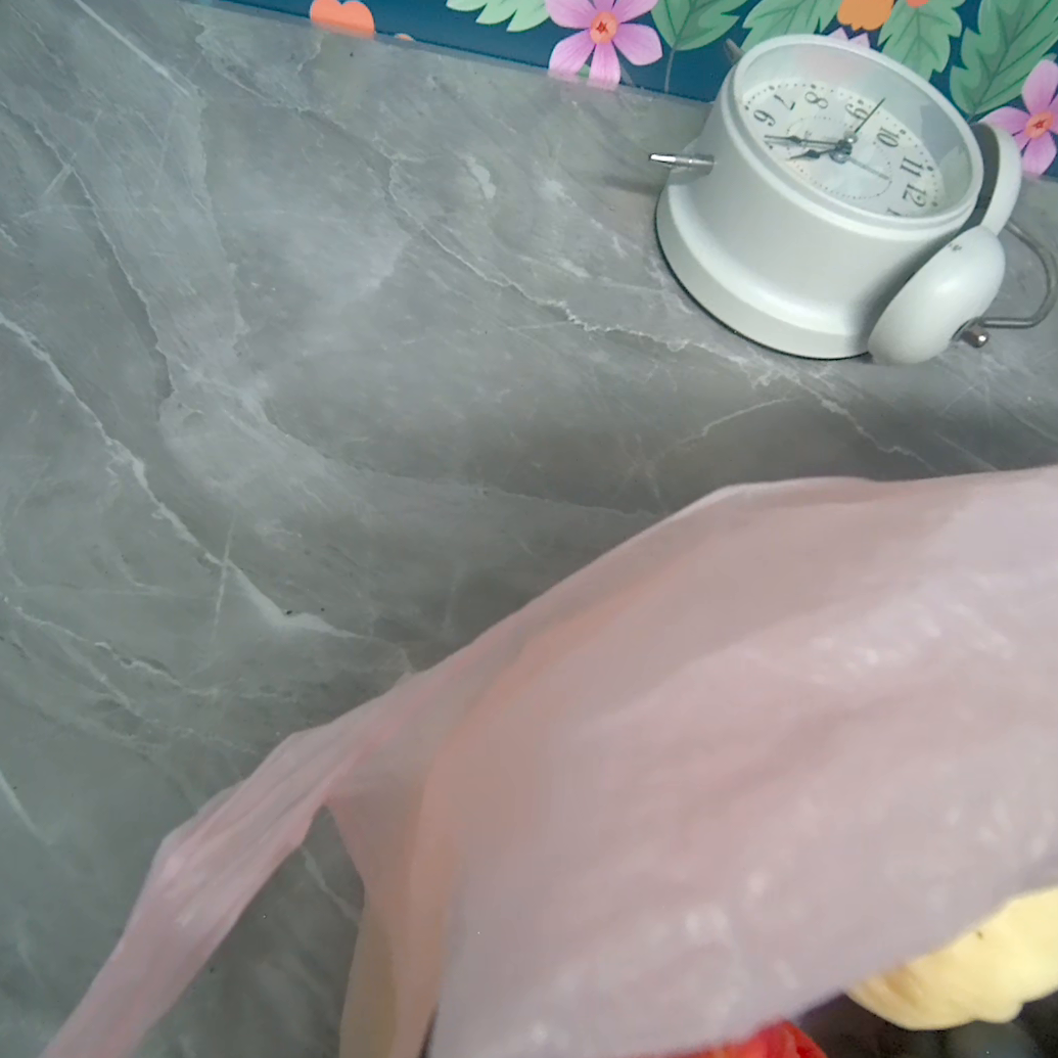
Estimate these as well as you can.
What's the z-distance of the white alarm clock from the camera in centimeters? 23.6 centimeters.
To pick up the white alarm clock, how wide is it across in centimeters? 11.8 centimeters.
